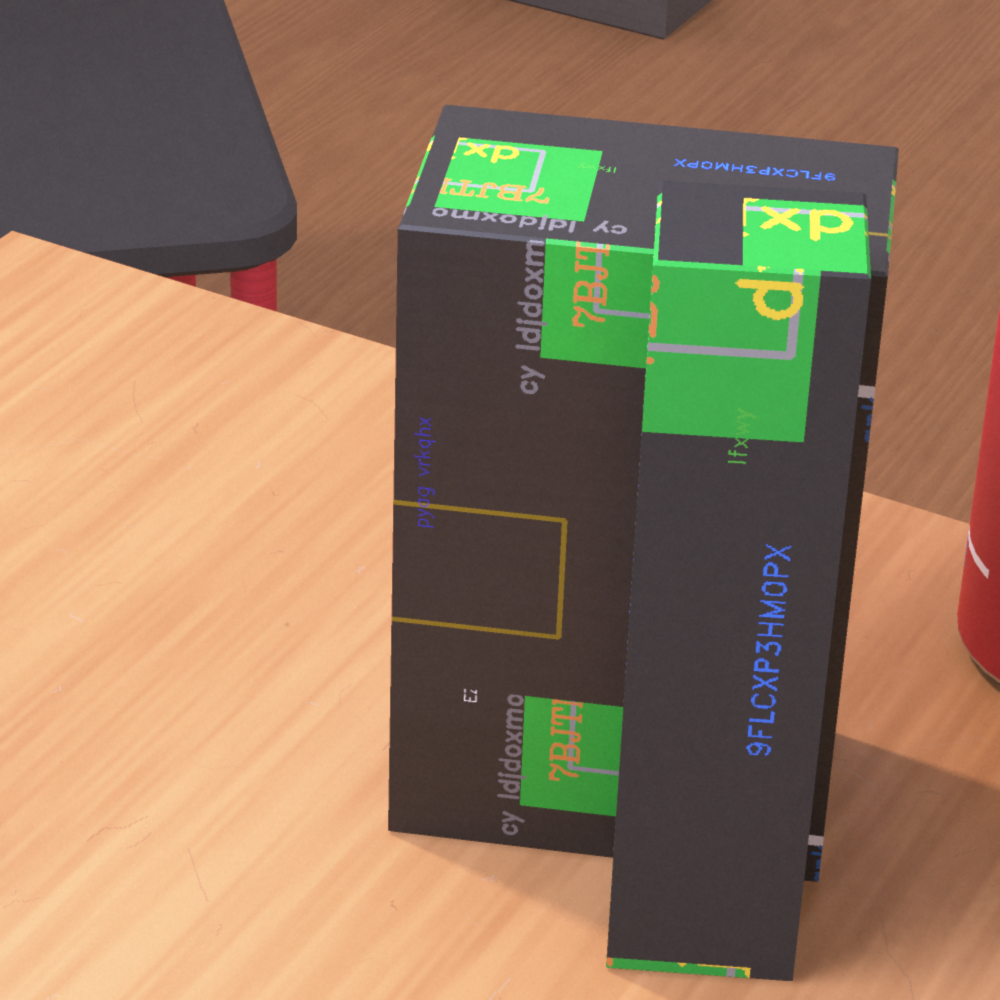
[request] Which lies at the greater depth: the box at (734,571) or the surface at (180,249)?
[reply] the surface at (180,249)
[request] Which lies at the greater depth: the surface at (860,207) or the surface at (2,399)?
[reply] the surface at (2,399)
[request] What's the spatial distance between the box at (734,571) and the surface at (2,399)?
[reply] 330 millimeters
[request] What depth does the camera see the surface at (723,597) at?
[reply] 651 millimeters
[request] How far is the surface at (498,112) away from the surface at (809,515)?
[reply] 130 millimeters
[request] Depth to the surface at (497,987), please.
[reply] 703 millimeters
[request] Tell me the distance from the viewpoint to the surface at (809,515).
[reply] 638 millimeters
